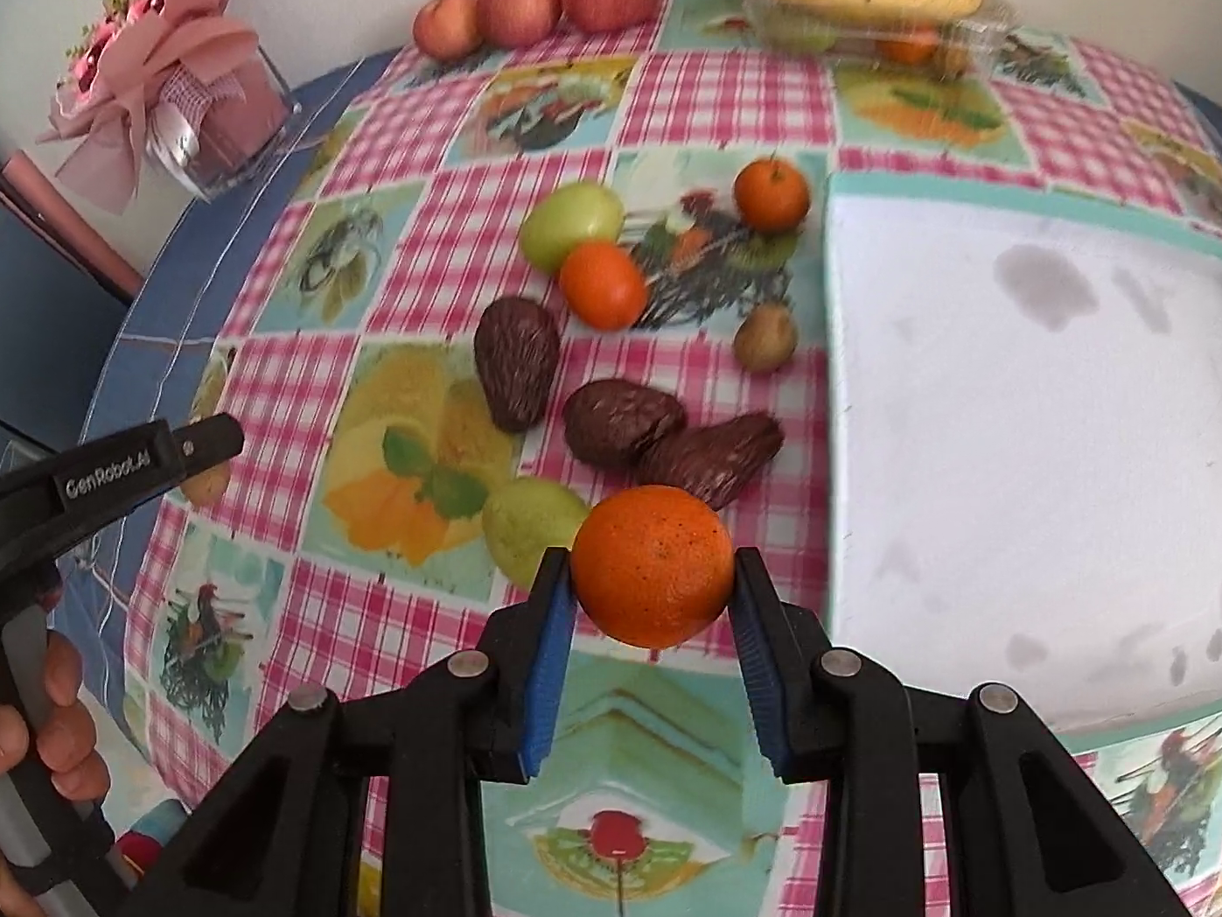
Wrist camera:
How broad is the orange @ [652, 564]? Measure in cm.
3
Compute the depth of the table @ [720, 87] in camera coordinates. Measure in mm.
286
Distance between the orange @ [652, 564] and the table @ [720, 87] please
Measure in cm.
30
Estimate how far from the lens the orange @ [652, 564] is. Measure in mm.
105
